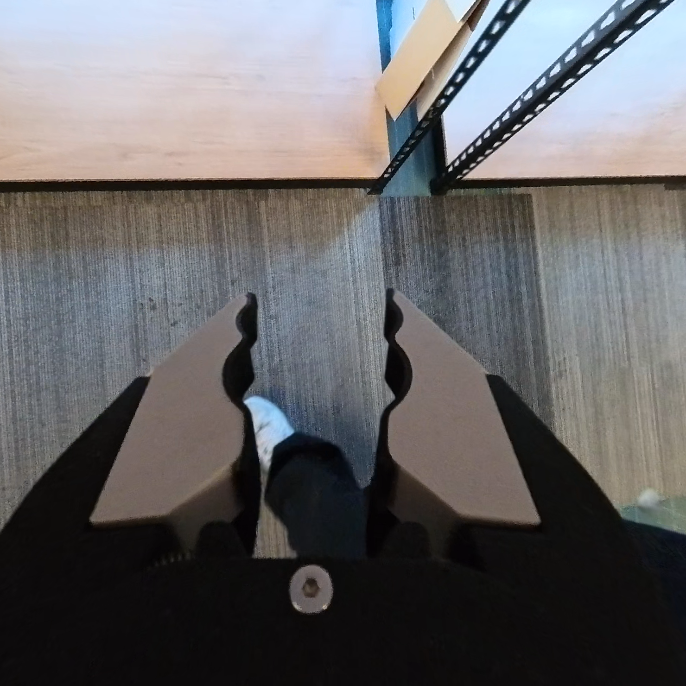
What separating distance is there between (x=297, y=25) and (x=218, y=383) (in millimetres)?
1072

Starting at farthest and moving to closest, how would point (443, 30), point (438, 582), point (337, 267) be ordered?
point (337, 267)
point (443, 30)
point (438, 582)

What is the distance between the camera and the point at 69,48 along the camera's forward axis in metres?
0.735

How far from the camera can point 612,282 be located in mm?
1142

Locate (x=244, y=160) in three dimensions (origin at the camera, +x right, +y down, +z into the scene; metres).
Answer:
(-0.229, -0.416, 0.819)

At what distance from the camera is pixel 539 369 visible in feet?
3.573

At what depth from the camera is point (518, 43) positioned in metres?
0.974

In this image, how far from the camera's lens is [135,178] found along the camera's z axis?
76.8 cm

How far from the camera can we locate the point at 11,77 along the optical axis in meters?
0.712

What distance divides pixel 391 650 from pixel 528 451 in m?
0.045

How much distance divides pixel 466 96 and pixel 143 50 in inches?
30.25

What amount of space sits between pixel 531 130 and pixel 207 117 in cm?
81.3

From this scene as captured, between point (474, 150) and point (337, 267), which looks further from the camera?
point (337, 267)

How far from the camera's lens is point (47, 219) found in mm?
809

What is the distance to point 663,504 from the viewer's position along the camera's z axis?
1178mm

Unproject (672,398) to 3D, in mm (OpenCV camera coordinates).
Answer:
(977, 162, 1185)

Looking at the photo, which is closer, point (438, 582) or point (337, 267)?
point (438, 582)

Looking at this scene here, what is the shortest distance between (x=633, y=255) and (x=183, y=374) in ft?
4.663

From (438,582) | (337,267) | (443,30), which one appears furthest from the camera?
(337,267)

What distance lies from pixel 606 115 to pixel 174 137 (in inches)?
44.13

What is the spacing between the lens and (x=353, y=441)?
970 millimetres

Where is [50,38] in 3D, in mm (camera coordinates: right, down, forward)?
(-620, -642, 727)
